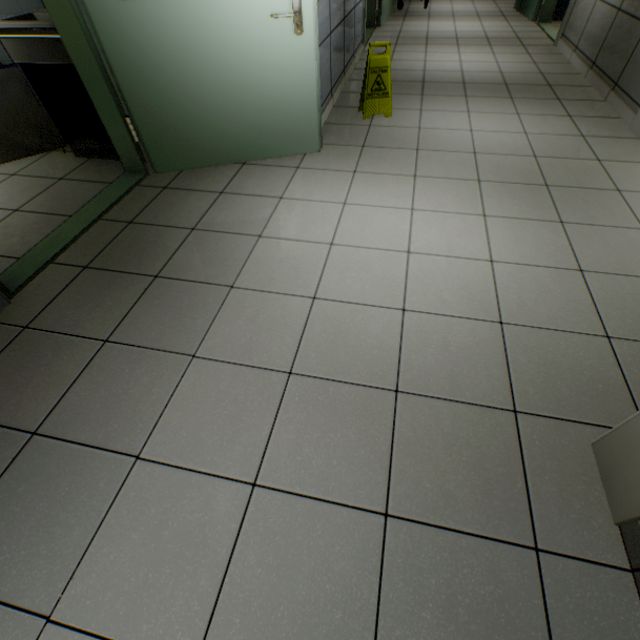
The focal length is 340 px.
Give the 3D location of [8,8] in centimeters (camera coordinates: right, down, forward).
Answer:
(-265, -266, 291)

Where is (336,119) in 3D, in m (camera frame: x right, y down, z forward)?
(0.19, -2.16, 3.61)

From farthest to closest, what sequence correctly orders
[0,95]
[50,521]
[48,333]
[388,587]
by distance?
1. [0,95]
2. [48,333]
3. [50,521]
4. [388,587]

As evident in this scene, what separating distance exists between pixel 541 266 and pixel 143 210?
2787mm

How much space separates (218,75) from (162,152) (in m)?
0.76

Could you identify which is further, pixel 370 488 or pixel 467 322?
pixel 467 322

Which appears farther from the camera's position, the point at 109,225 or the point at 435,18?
the point at 435,18

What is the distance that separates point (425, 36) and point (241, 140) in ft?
17.6

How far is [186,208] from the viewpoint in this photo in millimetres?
2578

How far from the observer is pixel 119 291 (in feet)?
6.62

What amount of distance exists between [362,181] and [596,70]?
3.69m

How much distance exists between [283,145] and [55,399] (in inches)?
98.4

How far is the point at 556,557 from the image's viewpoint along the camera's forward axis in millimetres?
1099

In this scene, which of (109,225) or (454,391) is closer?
(454,391)

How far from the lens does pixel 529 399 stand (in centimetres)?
146

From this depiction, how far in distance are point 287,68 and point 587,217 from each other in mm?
2422

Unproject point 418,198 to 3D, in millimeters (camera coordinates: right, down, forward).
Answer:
(753, -927, 2539)

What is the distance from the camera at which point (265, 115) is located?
2.73 metres

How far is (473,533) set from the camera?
45.4 inches

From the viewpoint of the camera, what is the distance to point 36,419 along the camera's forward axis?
1507mm

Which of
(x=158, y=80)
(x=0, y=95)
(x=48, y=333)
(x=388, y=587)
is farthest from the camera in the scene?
(x=0, y=95)

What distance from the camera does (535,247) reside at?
83.2 inches

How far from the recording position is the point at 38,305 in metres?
1.97
